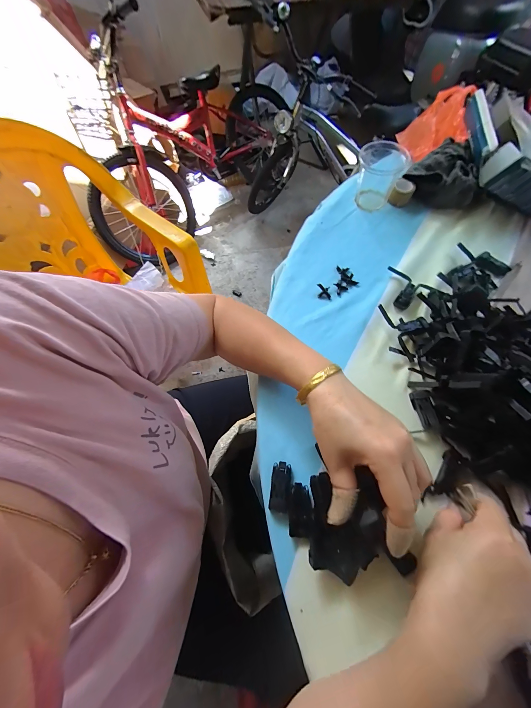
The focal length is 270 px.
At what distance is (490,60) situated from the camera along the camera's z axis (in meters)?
1.242

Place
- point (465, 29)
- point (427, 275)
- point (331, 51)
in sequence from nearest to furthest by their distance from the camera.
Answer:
point (427, 275) < point (465, 29) < point (331, 51)

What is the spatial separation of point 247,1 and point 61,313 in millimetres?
1536

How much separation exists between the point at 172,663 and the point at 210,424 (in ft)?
1.107

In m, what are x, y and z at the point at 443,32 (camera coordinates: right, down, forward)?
(0.935, -1.691, 1.400)

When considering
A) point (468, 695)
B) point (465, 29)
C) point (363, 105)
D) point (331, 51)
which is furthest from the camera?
point (331, 51)

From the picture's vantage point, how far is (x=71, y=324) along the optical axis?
18.6cm

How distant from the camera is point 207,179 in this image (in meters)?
1.646

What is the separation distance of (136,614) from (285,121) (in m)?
1.542

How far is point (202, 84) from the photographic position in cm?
138.3

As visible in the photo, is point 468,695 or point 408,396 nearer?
point 468,695

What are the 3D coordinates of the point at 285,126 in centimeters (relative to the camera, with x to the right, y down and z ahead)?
(9.0, -100.5, 117.3)

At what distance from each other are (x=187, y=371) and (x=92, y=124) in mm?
1266

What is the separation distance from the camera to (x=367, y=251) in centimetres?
41.6

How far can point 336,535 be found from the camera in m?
0.247

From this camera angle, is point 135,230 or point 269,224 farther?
point 269,224

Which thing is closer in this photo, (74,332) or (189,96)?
(74,332)

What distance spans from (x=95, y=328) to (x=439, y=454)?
35.7 centimetres

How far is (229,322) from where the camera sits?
320 mm

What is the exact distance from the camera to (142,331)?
0.241m

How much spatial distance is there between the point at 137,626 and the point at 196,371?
40.48 inches

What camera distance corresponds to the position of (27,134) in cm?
65.9

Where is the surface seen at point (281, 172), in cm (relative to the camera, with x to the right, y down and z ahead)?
(8.8, -101.4, 149.0)
